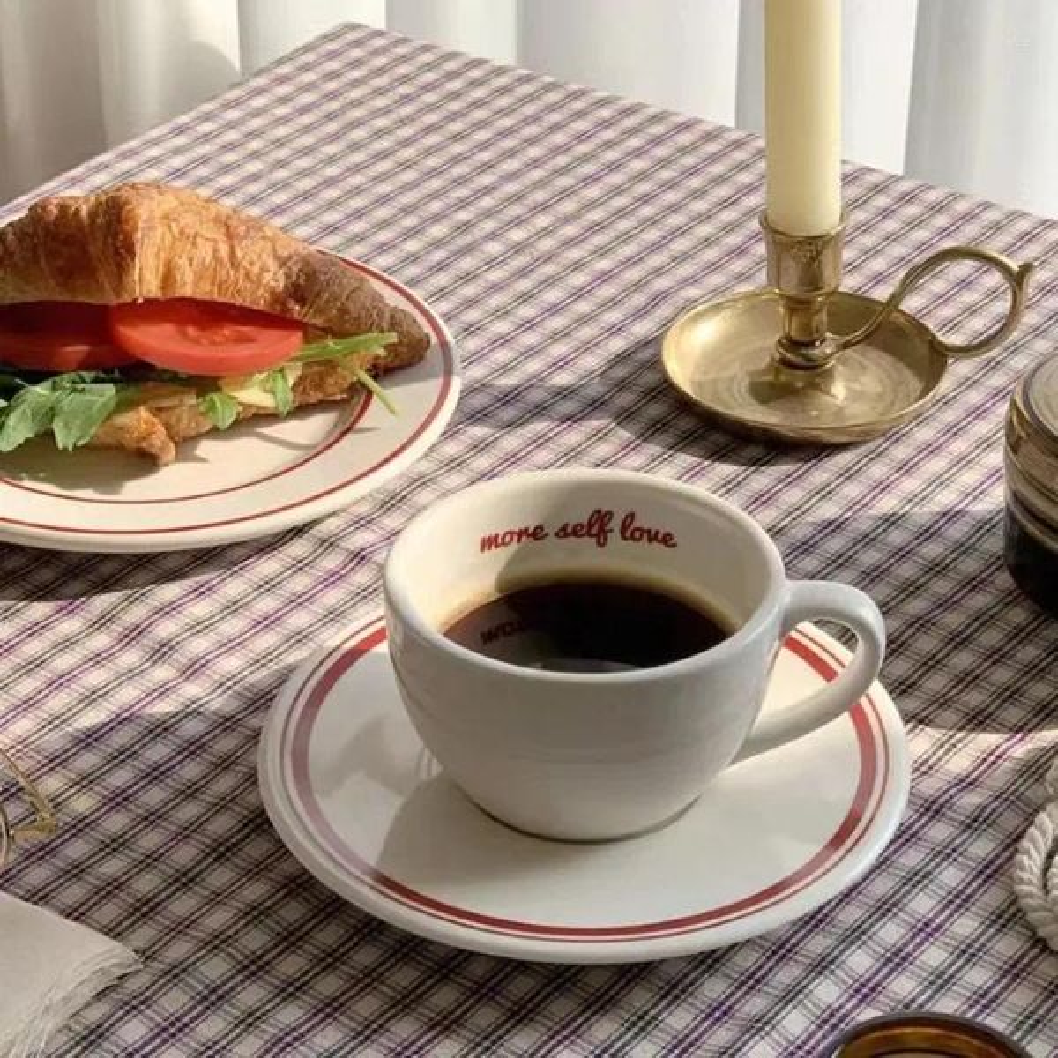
<question>Which of the two, the tomato slice located at [205, 335] or the white ceramic coffee cup located at [603, 716], is further from the camera?</question>
<answer>the tomato slice</answer>
<question>How much distance separates the camera from the surface at [766, 866]?</question>
<answer>90.1 centimeters</answer>
<question>What's the camera's distance to the brass candle holder located at [820, 348]?</question>
<answer>113.2 centimeters</answer>
<question>Depth of the glass jar located at [1034, 485] from the viewer?</question>
<answer>99.8 centimeters</answer>
<question>How far away from the viewer does the white saucer located at [561, 886] sit?</question>
<answer>89.9 centimeters</answer>
<question>Depth estimate for the surface at [799, 358], please.</question>
<answer>113.2 centimeters</answer>
<question>What's the range from the camera to the surface at [1023, 685]?</question>
<answer>99.5 centimeters</answer>
